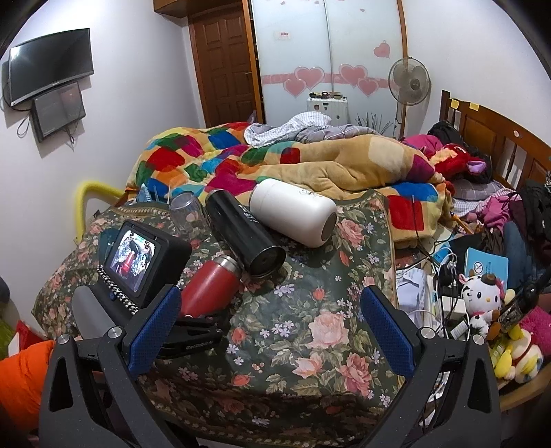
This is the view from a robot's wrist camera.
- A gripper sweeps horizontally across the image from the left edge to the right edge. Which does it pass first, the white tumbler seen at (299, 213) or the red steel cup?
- the red steel cup
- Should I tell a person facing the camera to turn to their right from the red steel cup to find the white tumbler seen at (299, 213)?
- no
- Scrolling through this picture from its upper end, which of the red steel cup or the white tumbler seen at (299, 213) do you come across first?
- the white tumbler
